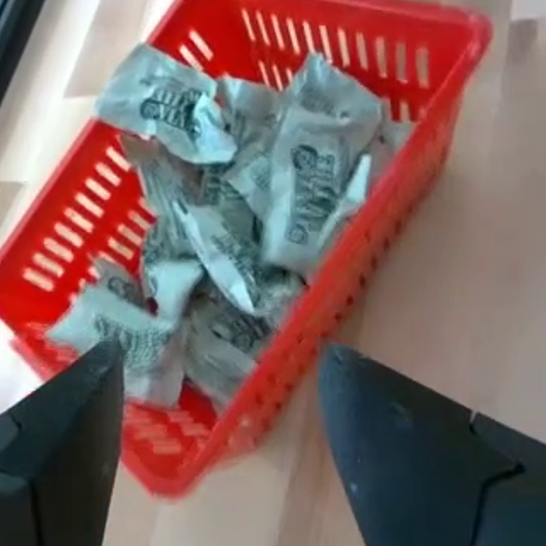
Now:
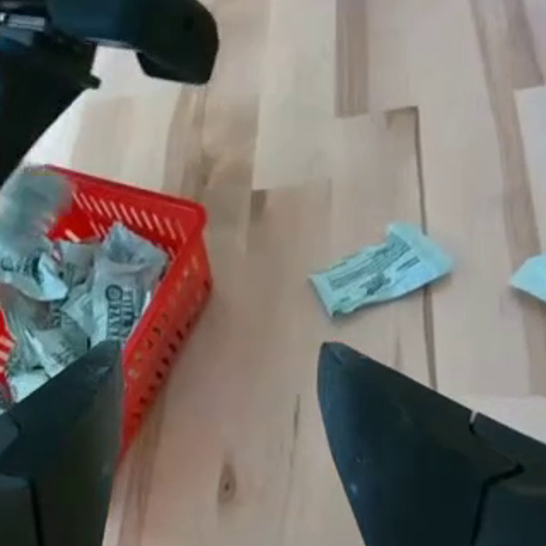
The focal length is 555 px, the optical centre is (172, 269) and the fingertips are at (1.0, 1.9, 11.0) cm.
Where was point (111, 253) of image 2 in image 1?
[304, 99]
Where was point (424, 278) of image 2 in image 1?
out of view
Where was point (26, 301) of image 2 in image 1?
[173, 163]
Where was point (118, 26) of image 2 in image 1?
out of view
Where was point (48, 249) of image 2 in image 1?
[209, 91]
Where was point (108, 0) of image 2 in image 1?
out of view
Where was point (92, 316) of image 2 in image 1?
[270, 190]
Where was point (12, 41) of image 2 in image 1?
out of view
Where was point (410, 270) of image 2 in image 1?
out of view
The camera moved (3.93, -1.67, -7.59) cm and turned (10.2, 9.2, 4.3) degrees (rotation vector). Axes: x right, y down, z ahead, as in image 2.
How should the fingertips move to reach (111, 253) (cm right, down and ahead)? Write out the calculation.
In image 1: (304, 99)
Lens distortion: small
Without the rotation = (304, 99) rotated by (-10.2, -9.2, -4.3) degrees = (201, 200)
Shift in x = 201 - 111 = 90 px
Pixels from centre = 201 - 172 = 29 px
Depth = (focal length · move right - pixels from centre · move ahead) / shift = (555 · 3.93 - 29 · (-7.59)) / 90 = (2181.15 - (-220.11)) / 90 = 2401.26 / 90 = 26.7 cm
Right of the camera = (x - centre x) · depth / focal length = (111 - 172) · 26.7 / 555 = -2.9 cm
Down from the camera = (y - centre y) · depth / focal length = (253 - 269) · 26.7 / 555 = -0.8 cm
Offset = (right, down, depth) - fingertips = (-2.9, -0.8, 26.7) - (1.0, 1.9, 11.0) = (-3.9, -2.7, 15.7) cm
Would the fingertips close on that exact spot? no
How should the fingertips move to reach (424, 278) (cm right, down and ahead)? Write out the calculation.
In image 1: out of view, so can't triangulate
Depth by eye ≈ 23.7 cm
Right of the camera = (x - centre x) · depth / focal length = (424 - 172) · 23.7 / 555 = 10.8 cm
Down from the camera = (y - centre y) · depth / focal length = (278 - 269) · 23.7 / 555 = 0.4 cm
Offset = (right, down, depth) - fingertips = (10.8, 0.4, 23.7) - (1.0, 1.9, 11.0) = (9.8, -1.5, 12.7) cm
Would the fingertips close on that exact spot? no
